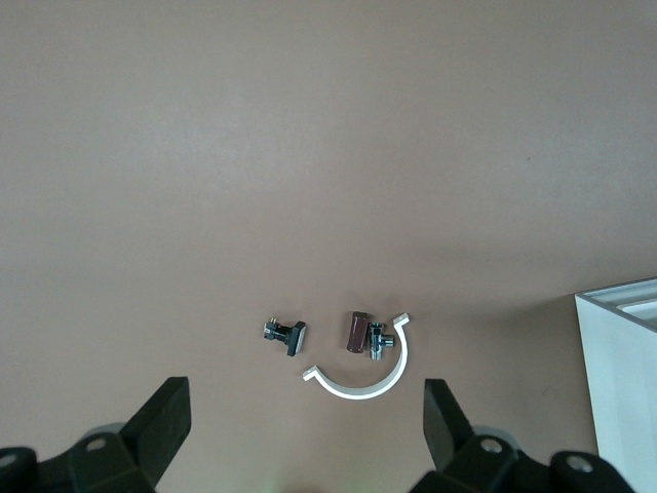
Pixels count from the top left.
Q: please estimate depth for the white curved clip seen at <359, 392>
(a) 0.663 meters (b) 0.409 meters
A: a
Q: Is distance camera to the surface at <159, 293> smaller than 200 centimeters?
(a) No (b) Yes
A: b
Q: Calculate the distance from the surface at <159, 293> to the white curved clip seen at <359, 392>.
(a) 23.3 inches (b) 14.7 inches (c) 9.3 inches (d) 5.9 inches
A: b
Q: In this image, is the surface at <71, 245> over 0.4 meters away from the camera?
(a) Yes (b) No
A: a
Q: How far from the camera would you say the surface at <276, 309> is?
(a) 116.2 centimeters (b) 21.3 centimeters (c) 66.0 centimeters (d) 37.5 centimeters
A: c
